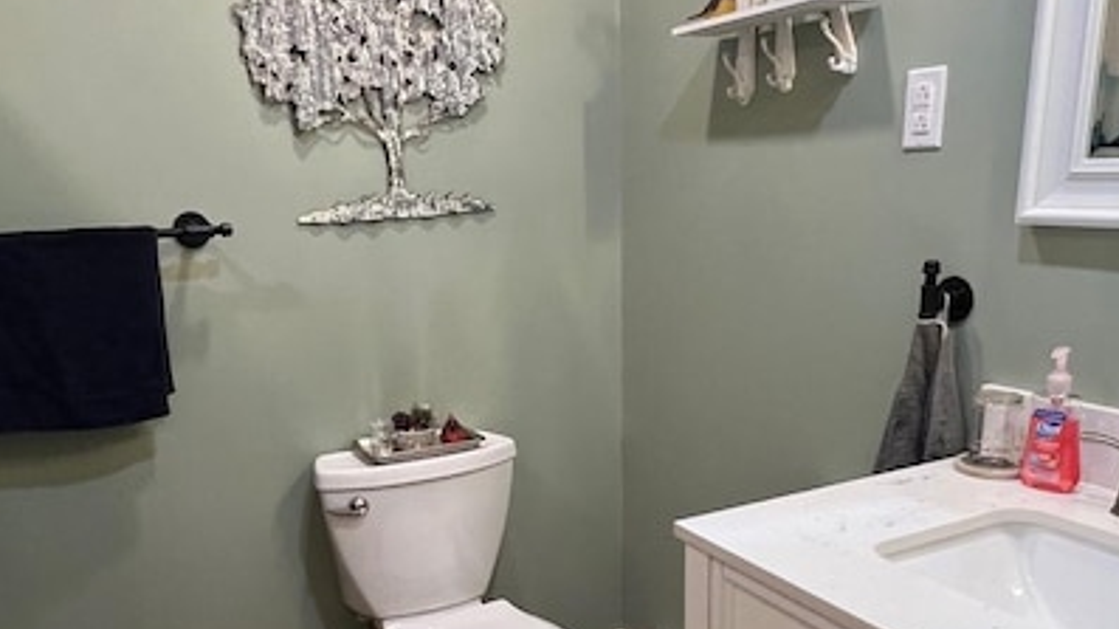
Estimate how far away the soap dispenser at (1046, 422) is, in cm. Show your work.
Edges: (1056, 347), (1055, 495)
True size ≈ 19.9 cm
Apparent size = √((1056 - 1055)² + (495 - 347)²) = 148 px
Focal length ≈ 960 px
Depth = focal length · true size / apparent size = 960 · 19.9 / 148 = 129.1 cm
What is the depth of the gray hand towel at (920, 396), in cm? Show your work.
Edges: (937, 321), (892, 471)
True size ≈ 23.9 cm
Apparent size = √((937 - 892)² + (471 - 321)²) = 157 px
Depth = focal length · true size / apparent size = 960 · 23.9 / 157 = 146.1 cm
